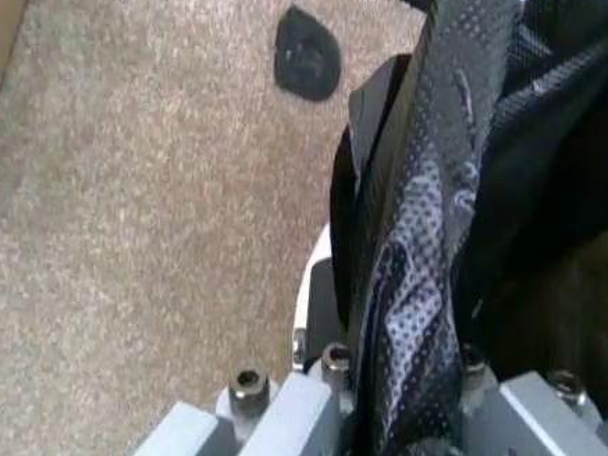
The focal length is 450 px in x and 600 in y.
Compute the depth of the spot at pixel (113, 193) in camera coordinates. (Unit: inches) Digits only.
12.8
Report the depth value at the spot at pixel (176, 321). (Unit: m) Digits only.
0.320
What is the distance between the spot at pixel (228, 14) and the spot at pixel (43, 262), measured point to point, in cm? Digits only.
19.9
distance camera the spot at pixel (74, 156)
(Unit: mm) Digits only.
321
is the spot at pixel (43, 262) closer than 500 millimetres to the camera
Yes
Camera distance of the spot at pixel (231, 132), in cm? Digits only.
36.1
